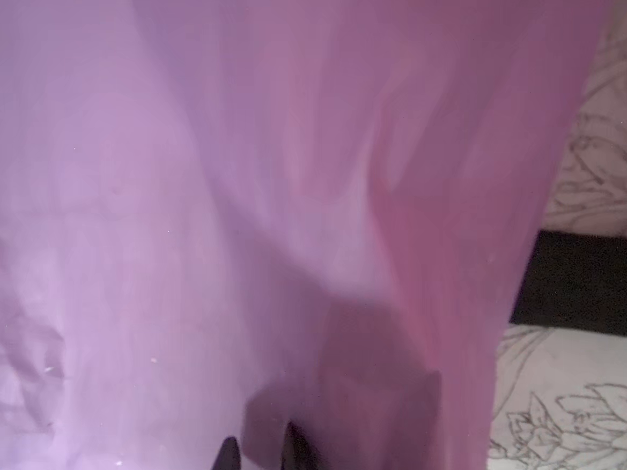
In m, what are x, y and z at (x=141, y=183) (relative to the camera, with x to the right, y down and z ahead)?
(-0.042, -0.012, 0.084)

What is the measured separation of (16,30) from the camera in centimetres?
7.7

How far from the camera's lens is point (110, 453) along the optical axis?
95 mm

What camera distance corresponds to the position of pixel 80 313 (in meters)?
0.087

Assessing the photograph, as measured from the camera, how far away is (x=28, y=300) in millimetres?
84

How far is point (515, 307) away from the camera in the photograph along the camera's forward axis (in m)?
0.104

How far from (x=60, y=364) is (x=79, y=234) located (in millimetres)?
35

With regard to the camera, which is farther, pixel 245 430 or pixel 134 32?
pixel 245 430

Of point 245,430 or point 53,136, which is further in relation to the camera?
point 245,430

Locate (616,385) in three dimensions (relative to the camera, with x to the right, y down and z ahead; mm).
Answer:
(81, 38, 110)

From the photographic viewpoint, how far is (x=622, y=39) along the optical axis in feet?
0.326

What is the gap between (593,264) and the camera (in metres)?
0.104

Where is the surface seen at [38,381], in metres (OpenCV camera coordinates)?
(-0.075, 0.038, 0.088)

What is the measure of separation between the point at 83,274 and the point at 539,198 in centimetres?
11.8

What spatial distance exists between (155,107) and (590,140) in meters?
0.107

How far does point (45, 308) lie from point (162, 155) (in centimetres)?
4.9

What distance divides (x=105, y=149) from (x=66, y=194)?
1.5 centimetres

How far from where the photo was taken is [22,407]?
0.290 ft

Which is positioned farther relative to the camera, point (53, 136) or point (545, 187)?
point (545, 187)

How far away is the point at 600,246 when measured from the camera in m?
0.104
